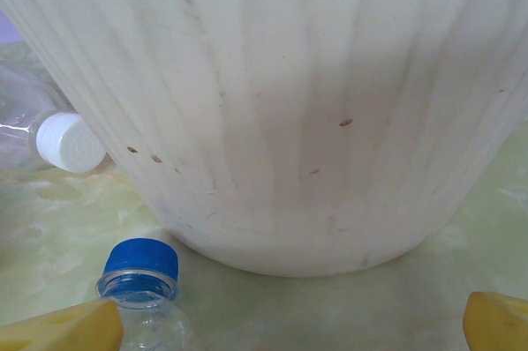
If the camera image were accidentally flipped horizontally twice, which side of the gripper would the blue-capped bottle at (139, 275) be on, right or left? left
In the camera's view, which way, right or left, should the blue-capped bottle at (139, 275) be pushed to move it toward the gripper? right
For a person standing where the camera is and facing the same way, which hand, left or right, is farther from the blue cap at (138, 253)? right
